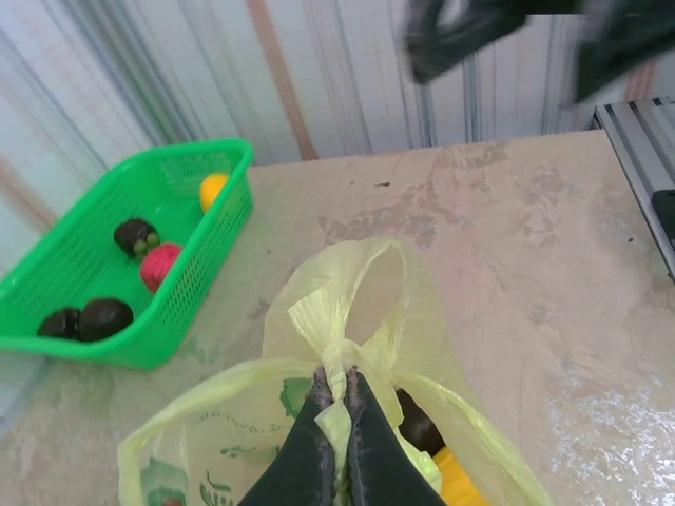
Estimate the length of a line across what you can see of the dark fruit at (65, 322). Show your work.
Physical size ≈ 4.6 cm
Edge pixels: (42, 321), (79, 323)
Size in the image = √((79 - 42)² + (323 - 321)²) = 37 px
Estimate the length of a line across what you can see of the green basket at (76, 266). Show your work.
Physical size ≈ 35.7 cm
Edge pixels: (51, 355), (250, 146)
Size in the image = √((250 - 51)² + (355 - 146)²) = 289 px
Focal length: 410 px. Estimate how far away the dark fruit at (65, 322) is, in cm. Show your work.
Depth = focal length · physical size / size in the image = 410 · 4.6 / 37 = 51.0 cm
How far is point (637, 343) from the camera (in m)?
0.358
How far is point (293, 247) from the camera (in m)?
0.566
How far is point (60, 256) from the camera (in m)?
0.570
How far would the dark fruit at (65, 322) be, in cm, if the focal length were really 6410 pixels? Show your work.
Depth = focal length · physical size / size in the image = 6410 · 4.6 / 37 = 796.9 cm
